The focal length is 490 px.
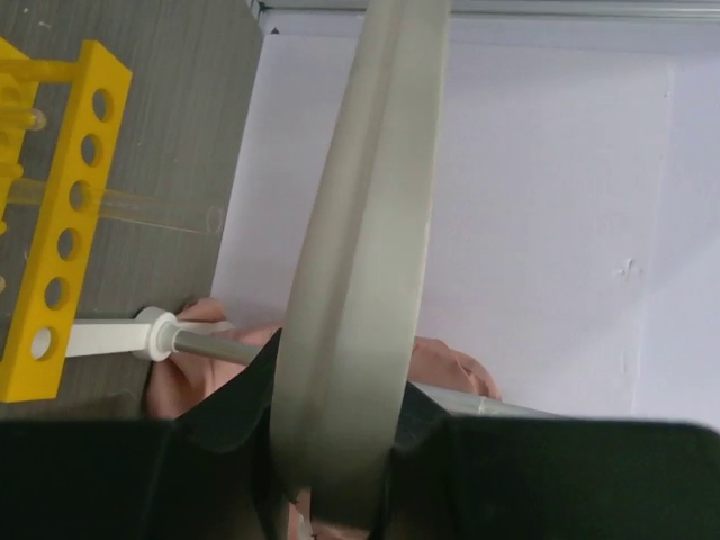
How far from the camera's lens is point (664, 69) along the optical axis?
2.290 feet

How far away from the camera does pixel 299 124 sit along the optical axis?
74.8 centimetres

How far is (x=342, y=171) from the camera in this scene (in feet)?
0.291

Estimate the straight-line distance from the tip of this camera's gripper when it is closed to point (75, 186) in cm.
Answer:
24.3

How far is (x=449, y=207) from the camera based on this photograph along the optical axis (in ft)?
2.299

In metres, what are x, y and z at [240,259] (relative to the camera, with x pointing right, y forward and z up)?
(-0.181, 0.724, 0.016)

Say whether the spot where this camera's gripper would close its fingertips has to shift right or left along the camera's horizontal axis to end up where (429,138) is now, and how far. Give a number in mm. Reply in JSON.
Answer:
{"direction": "right", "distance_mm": 25}

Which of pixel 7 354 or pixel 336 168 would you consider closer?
pixel 336 168

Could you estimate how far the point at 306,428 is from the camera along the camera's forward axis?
79mm

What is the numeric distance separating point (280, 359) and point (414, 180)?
0.126ft

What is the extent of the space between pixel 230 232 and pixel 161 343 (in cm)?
25.2

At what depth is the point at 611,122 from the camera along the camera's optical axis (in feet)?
2.280

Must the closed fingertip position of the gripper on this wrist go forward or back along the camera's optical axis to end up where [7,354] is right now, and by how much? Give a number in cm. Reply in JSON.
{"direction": "forward", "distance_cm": 12.0}

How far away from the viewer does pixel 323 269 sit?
84mm

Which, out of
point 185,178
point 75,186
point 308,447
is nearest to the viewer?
point 308,447

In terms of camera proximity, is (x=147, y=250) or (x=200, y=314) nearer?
(x=147, y=250)

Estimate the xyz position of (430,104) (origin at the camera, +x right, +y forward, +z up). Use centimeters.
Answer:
(1.3, 9.1, 3.1)

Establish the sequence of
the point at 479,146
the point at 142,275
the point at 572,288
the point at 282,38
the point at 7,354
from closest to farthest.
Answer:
1. the point at 7,354
2. the point at 142,275
3. the point at 572,288
4. the point at 479,146
5. the point at 282,38

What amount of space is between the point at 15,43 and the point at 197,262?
344 millimetres

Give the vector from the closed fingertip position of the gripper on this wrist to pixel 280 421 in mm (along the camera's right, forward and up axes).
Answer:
(-1, -68, -5)

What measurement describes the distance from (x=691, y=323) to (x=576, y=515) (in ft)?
2.403

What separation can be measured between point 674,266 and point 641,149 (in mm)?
164

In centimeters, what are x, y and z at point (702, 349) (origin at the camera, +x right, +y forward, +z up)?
(43.3, 63.8, -10.1)

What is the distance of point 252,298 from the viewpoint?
2.341 ft

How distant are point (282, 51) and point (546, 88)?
1.322 ft

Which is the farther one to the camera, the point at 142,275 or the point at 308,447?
the point at 142,275

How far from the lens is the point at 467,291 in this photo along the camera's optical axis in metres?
0.680
